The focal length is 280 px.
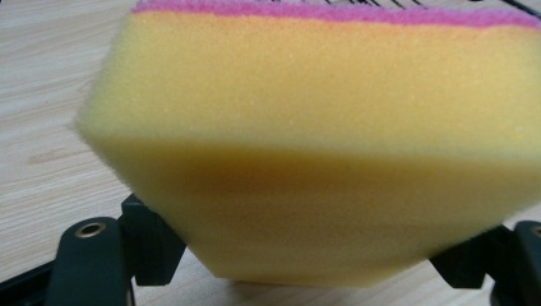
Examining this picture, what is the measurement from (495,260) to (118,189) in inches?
6.78

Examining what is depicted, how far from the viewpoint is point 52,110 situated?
192 millimetres

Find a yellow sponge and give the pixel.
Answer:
(319, 145)

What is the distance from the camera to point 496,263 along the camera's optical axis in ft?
0.227

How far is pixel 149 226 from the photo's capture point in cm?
7.1

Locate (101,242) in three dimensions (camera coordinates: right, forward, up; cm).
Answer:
(-3.7, 6.1, -2.0)

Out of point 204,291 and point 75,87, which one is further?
point 75,87

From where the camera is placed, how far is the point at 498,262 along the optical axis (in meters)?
0.069

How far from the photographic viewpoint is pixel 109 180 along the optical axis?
0.164 meters

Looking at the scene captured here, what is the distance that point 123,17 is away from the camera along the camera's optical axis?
25.7 centimetres

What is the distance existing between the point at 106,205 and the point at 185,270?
0.199ft

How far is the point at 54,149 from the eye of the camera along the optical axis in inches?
6.87

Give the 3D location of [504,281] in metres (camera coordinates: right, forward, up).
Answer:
(0.057, 0.067, -0.031)

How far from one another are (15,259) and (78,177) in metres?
0.048

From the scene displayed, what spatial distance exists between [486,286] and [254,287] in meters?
0.108

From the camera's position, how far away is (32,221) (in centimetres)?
14.9

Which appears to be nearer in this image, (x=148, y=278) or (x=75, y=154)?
(x=148, y=278)

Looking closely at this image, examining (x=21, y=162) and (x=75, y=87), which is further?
(x=75, y=87)
